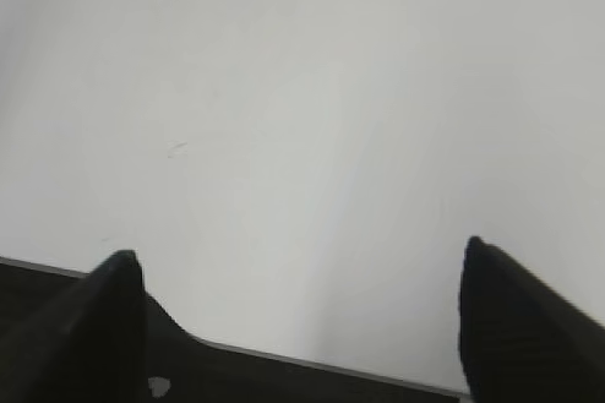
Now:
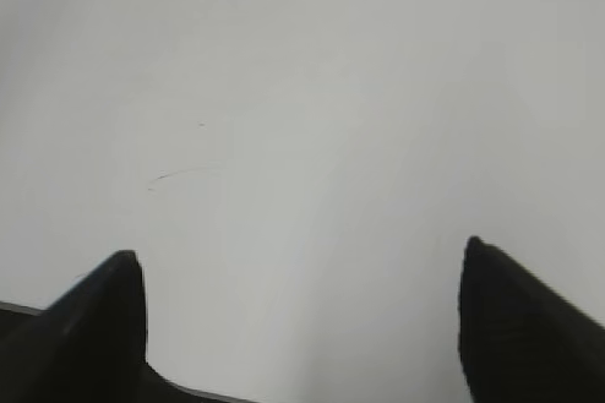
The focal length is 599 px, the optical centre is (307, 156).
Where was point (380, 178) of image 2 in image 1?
[387, 145]
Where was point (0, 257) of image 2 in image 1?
[28, 221]
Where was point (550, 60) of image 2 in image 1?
[555, 27]
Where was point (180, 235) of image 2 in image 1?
[197, 200]
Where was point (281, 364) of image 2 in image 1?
[294, 320]
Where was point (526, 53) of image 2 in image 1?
[531, 20]
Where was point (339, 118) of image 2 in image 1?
[348, 86]
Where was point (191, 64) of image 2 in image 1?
[203, 33]
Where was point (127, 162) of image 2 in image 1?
[145, 130]
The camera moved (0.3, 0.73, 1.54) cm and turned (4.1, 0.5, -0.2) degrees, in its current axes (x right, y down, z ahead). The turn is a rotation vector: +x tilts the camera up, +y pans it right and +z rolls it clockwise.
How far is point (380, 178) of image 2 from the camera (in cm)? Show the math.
Same point in image 1: (387, 145)
Lens distortion: small
Without the rotation = (387, 145) rotated by (-4.1, -0.5, 0.2) degrees = (382, 188)
Parallax in y = 188 - 178 = 10 px
Pixels from centre = 188 - 156 = 32 px
Depth = (focal length * move down - pixels from centre * move ahead) / parallax = (599 * 0.73 - 32 * 1.54) / 10 = (437.27 - 49.28) / 10 = 387.99 / 10 = 38.8 cm
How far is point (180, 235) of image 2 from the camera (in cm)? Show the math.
Same point in image 1: (197, 200)
Lens distortion: small
Without the rotation = (197, 200) rotated by (-4.1, -0.5, 0.2) degrees = (190, 243)
Parallax in x = 190 - 180 = 10 px
Pixels from centre = 190 - 307 = -117 px
Depth = (focal length * move right - pixels from centre * move ahead) / parallax = (599 * 0.3 - (-117) * 1.54) / 10 = (179.7 - (-180.18)) / 10 = 359.88 / 10 = 36.0 cm
